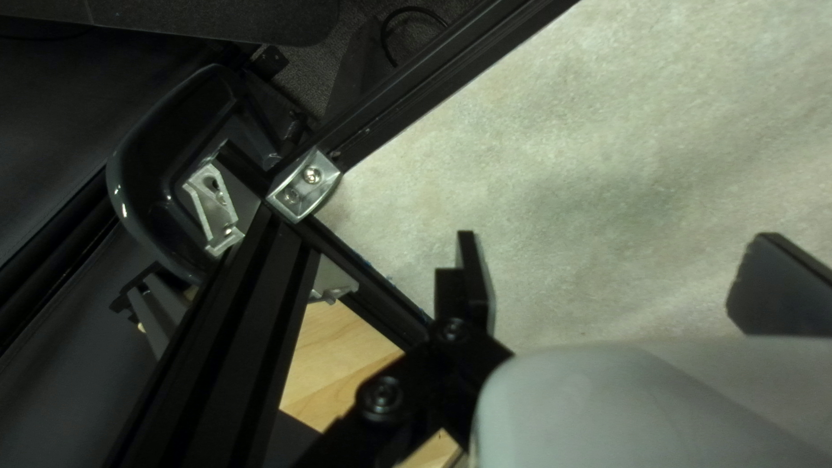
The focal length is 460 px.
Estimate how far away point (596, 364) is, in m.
0.077
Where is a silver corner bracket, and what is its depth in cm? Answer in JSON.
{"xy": [304, 182], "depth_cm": 22.6}
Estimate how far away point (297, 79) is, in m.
1.123
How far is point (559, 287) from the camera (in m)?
0.282
